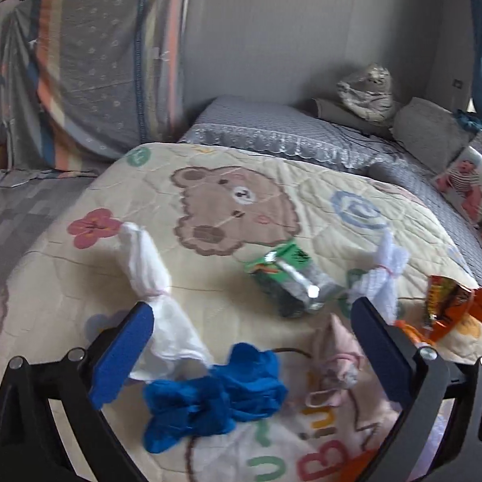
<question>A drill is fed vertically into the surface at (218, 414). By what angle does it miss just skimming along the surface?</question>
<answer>61°</answer>
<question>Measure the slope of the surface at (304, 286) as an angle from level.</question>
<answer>12°</answer>
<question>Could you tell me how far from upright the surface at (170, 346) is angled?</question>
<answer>60°</answer>
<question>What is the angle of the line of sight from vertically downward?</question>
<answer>47°</answer>
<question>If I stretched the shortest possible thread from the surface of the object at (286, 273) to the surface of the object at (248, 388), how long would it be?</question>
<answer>5 cm</answer>
